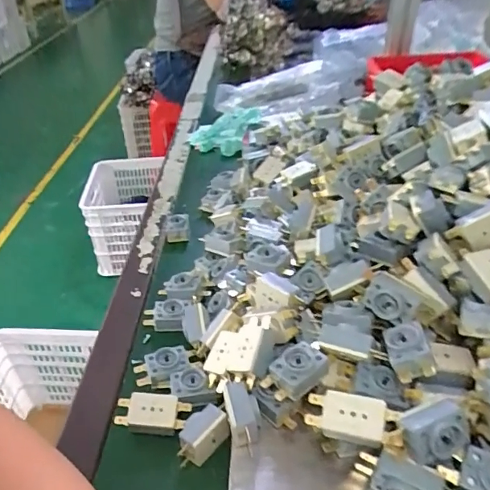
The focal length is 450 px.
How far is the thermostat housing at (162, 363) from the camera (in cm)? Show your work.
Edges: (134, 372), (189, 357)
True span ≈ 5.0 cm
Apparent span = √((189 - 134)² + (372 - 357)²) = 57 px
Depth = focal length · true span / apparent span = 450 · 5.0 / 57 = 39.5 cm
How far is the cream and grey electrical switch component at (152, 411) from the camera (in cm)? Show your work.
Edges: (117, 402), (192, 410)
True span ≈ 6.0 cm
Apparent span = √((192 - 117)² + (410 - 402)²) = 75 px
Depth = focal length · true span / apparent span = 450 · 6.0 / 75 = 36.0 cm
